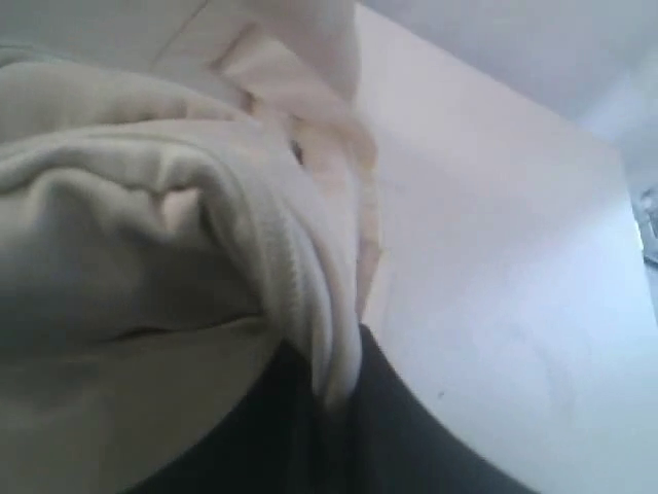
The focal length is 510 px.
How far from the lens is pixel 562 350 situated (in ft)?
1.532

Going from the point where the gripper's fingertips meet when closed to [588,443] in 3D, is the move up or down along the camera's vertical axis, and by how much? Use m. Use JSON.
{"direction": "down", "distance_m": 0.149}

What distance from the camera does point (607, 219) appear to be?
60.5cm

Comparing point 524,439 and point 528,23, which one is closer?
point 524,439

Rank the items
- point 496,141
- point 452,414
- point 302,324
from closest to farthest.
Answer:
point 302,324
point 452,414
point 496,141

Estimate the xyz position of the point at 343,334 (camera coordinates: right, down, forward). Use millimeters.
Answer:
(3, 23, 106)

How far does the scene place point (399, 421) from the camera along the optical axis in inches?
3.05

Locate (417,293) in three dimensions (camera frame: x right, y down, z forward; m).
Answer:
(0.077, 0.058, 0.433)

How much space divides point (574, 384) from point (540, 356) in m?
0.039

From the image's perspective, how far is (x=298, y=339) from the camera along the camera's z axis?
10.5cm

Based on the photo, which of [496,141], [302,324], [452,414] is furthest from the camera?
[496,141]

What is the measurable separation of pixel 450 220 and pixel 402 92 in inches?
6.73

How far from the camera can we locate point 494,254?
0.496m

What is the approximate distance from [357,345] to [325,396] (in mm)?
15

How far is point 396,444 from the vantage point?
0.232 feet

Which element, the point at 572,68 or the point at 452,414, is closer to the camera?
the point at 452,414

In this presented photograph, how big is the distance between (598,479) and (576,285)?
0.184 m

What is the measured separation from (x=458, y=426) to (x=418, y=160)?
261 mm

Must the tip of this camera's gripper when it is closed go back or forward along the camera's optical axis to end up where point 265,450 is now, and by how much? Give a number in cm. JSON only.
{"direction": "back", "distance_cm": 5.2}

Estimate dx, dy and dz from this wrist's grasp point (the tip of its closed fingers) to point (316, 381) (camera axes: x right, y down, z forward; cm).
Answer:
(-0.2, -0.5, -3.1)

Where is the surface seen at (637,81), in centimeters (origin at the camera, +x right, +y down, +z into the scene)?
(42.8, -19.8, 70.7)

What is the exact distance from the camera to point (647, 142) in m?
0.780

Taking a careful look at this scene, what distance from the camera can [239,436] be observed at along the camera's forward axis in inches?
2.84

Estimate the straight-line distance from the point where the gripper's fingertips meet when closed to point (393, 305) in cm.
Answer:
30.3

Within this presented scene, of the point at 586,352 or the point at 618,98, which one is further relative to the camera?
the point at 618,98

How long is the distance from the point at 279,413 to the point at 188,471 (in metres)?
0.019

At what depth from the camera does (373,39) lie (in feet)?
1.999
